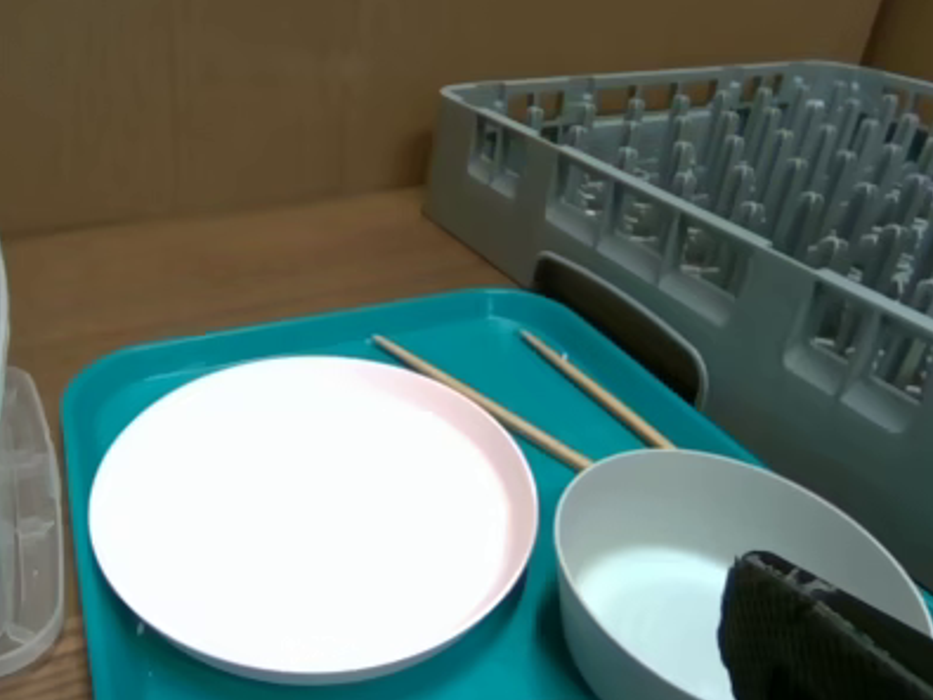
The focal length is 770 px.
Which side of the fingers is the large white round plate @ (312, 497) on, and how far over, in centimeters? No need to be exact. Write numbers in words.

two centimetres to the left

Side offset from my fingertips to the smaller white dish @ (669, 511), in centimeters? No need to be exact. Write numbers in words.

thirteen centimetres to the right

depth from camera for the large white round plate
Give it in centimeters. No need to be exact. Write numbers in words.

thirty-four centimetres

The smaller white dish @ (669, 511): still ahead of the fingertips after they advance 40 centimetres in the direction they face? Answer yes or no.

no

